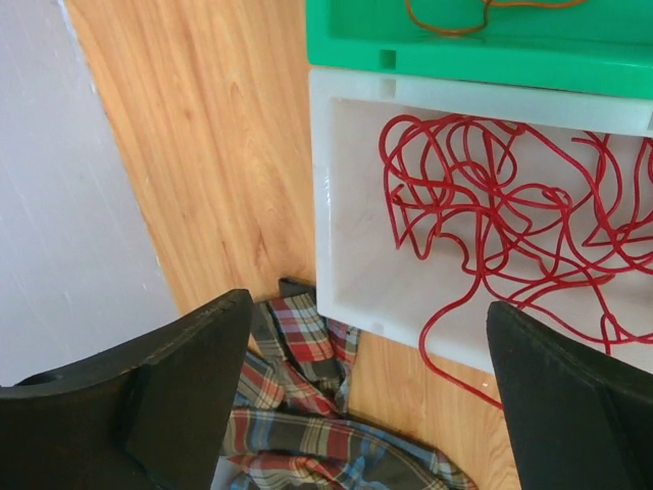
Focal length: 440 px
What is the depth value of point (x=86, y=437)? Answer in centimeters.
Approximately 6.9 cm
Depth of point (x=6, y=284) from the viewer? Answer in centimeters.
Approximately 33.9 cm
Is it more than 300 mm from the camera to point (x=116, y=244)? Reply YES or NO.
YES
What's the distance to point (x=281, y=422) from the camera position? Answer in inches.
Approximately 15.7 in
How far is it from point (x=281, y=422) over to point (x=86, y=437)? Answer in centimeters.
Approximately 35.4 cm
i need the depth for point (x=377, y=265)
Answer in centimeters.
Approximately 23.1 cm
